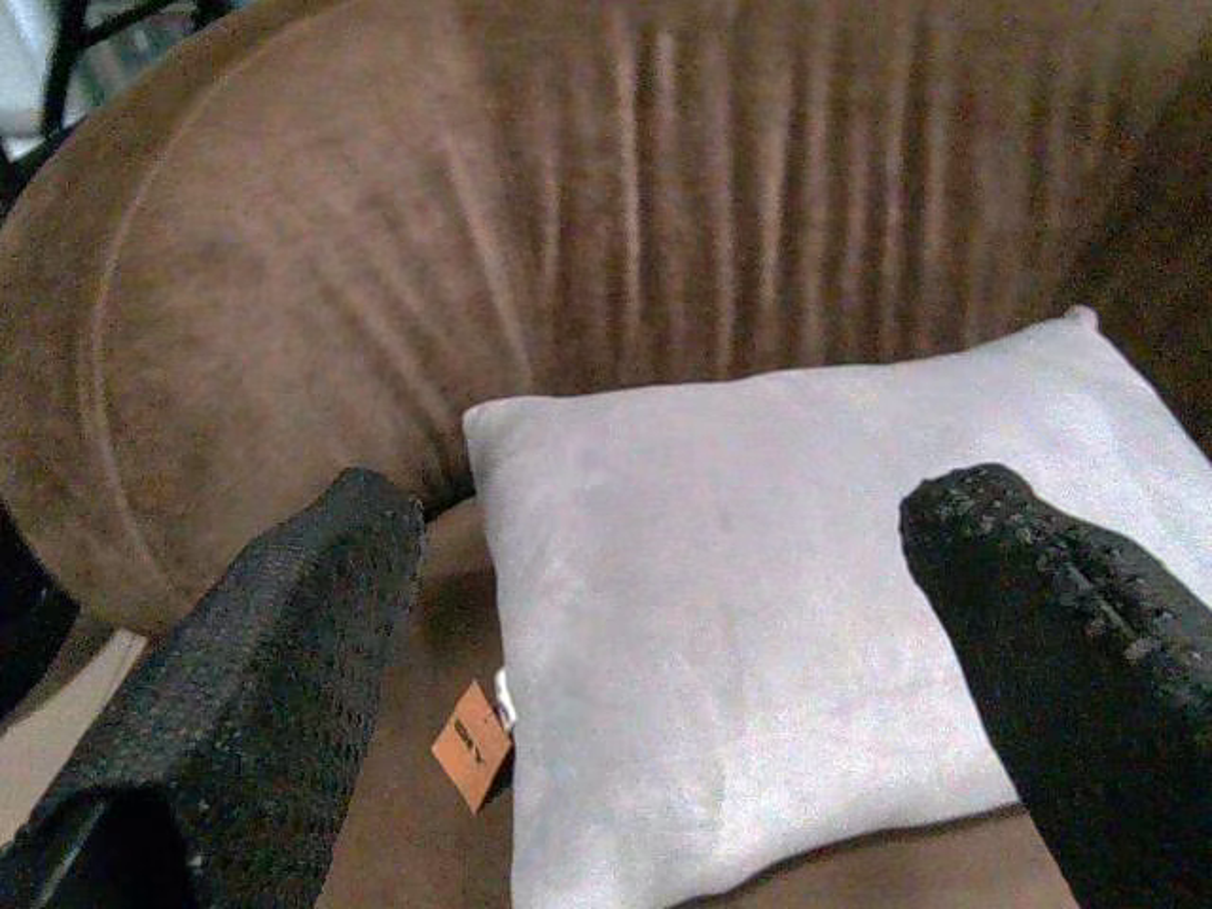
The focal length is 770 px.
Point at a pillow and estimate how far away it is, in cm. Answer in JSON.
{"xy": [743, 699], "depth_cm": 30.9}
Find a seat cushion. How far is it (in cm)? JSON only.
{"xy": [413, 851], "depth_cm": 36.3}
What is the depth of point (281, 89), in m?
0.440
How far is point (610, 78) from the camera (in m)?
0.500
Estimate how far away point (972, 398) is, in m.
0.401
